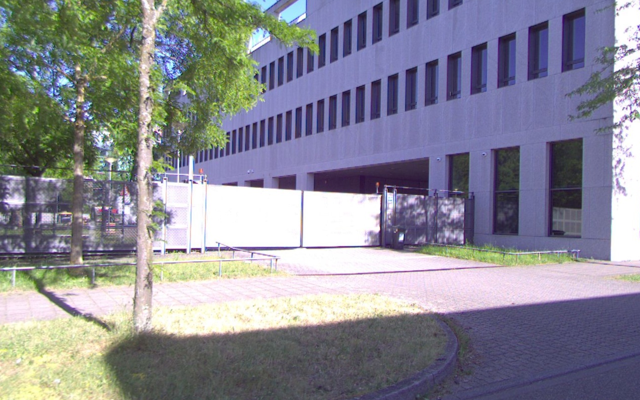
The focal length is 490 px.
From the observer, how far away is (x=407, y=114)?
27.6m

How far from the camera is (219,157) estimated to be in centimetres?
5003

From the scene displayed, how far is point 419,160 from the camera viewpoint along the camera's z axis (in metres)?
29.8

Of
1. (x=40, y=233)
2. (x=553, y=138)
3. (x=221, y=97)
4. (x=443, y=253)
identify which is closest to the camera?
(x=221, y=97)

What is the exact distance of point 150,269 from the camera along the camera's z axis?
483cm

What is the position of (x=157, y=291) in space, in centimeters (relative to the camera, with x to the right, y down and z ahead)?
(-269, 145, 793)

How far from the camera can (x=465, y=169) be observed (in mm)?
24152

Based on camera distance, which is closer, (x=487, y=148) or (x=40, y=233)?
(x=40, y=233)

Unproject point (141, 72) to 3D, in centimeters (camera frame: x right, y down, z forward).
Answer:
(-180, -123, 488)

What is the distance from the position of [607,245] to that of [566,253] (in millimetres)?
2357

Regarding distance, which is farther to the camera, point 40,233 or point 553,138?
point 553,138

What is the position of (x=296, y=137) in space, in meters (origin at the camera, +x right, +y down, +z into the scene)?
(-1.85, -4.57, 37.58)

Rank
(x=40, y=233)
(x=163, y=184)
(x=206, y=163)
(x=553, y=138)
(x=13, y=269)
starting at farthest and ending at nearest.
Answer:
(x=206, y=163)
(x=553, y=138)
(x=163, y=184)
(x=40, y=233)
(x=13, y=269)

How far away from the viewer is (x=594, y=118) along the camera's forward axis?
19364mm

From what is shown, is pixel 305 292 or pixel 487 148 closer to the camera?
pixel 305 292

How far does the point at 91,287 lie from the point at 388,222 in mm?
14321

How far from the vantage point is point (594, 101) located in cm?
1934

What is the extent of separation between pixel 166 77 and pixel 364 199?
15828mm

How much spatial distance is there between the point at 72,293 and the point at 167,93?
516 centimetres

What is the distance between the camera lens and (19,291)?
7779mm

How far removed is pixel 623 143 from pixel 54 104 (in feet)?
64.4

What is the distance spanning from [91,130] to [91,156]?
198 inches

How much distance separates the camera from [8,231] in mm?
13051
